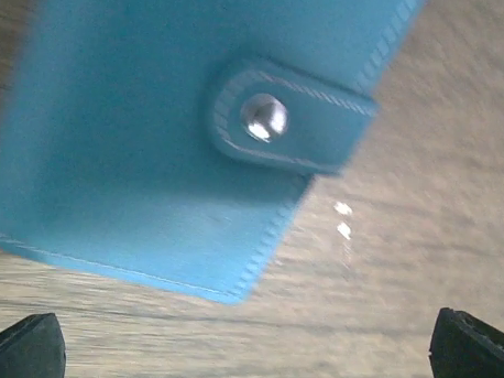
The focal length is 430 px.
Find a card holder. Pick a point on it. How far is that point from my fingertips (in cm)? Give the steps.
Where the fingertips would meet: at (248, 337), depth ~ 9.5 cm
Card holder: at (208, 50), depth ~ 8.8 cm
Forward = object depth - fingertip depth = 8.8 - 9.5 = -0.7 cm
Right of the fingertips ~ -0.8 cm
Down from the fingertips ~ -6.1 cm
Distance = sqrt(forward**2 + right**2 + down**2) = sqrt((-0.7)**2 + (-0.8)**2 + (-6.1)**2) = 6.2 cm
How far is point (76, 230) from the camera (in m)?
0.10
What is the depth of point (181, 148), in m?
0.10
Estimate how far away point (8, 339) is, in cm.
7.6
